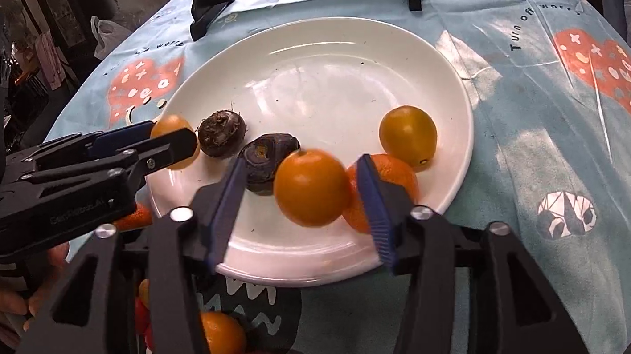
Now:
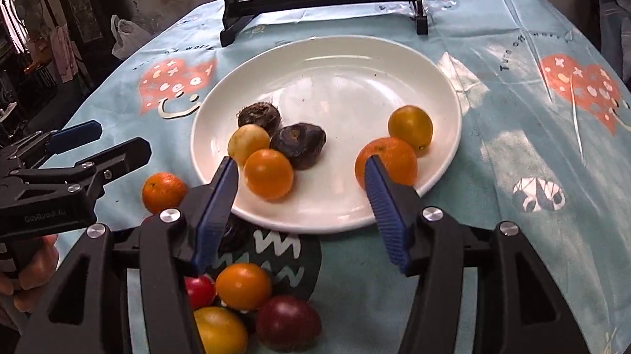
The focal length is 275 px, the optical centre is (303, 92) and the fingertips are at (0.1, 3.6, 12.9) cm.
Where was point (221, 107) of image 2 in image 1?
[185, 116]
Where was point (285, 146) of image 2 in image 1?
[253, 167]
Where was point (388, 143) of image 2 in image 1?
[381, 165]
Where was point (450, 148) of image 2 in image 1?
[461, 160]
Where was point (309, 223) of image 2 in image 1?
[284, 272]
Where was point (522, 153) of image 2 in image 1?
[547, 159]
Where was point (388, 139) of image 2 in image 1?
[381, 158]
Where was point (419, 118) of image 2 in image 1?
[419, 122]
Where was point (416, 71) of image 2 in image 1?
[412, 57]
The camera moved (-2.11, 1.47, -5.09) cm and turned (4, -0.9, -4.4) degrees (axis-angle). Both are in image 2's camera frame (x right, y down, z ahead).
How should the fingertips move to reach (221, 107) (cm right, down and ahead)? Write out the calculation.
In image 1: (185, 116)
Lens distortion: too large to triangulate
Depth: about 29.5 cm
Right of the camera: about -9.1 cm
Down from the camera: about 1.7 cm
From the fingertips = (right, down, depth) - fingertips = (-9.1, 1.7, 29.5) - (0.1, 3.6, 12.9) = (-9.2, -1.9, 16.6) cm
Between the fingers? no
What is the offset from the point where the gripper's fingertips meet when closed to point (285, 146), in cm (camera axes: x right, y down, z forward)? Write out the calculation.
In image 1: (253, 167)
Lens distortion: small
With the camera's turn undone = (253, 167) rotated by (-4, 0.9, 4.4) degrees = (250, 184)
Shift in y = 184 - 146 = 38 px
Pixels from centre = 184 - 92 = 92 px
Depth = (focal length * move down - pixels from centre * move ahead) / shift = (275 * 1.47 - 92 * (-5.09)) / 38 = (404.25 - (-468.28)) / 38 = 872.53 / 38 = 23.0 cm
Right of the camera = (x - centre x) * depth / focal length = (285 - 303) * 23.0 / 275 = -1.5 cm
Down from the camera = (y - centre y) * depth / focal length = (146 - 92) * 23.0 / 275 = 4.5 cm
From the fingertips = (right, down, depth) - fingertips = (-1.5, 4.5, 23.0) - (0.1, 3.6, 12.9) = (-1.6, 0.9, 10.1) cm
Between the fingers? no
